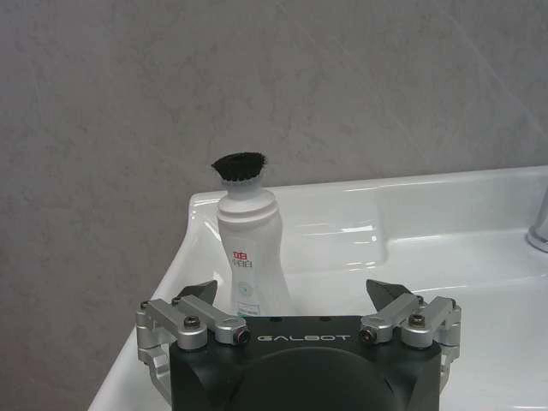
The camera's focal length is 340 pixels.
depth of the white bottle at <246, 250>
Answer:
Around 212 mm
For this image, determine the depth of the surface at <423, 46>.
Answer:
Around 345 mm
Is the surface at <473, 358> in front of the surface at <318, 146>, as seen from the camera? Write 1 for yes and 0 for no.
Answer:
1
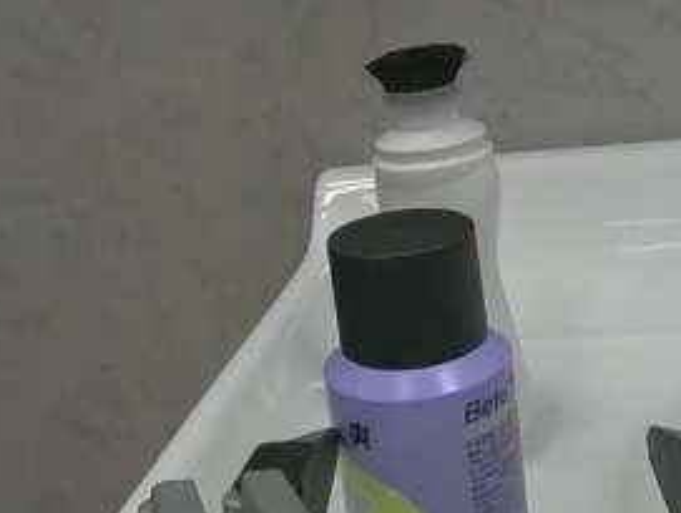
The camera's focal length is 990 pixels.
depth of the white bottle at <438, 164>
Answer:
Around 323 mm
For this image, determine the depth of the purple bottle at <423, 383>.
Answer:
Around 211 mm
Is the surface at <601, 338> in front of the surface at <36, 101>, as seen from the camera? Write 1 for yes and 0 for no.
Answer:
1
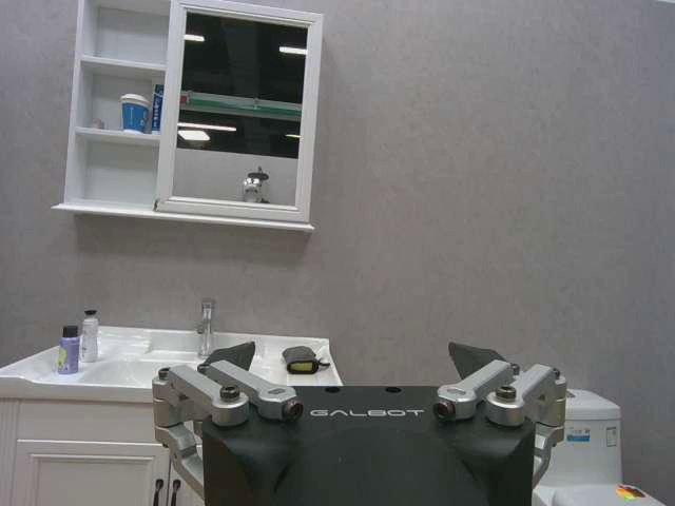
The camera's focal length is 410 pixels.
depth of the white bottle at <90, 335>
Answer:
Around 1147 mm
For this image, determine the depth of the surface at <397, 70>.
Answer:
Around 1399 mm
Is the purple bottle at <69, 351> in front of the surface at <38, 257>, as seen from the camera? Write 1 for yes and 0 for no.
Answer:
1
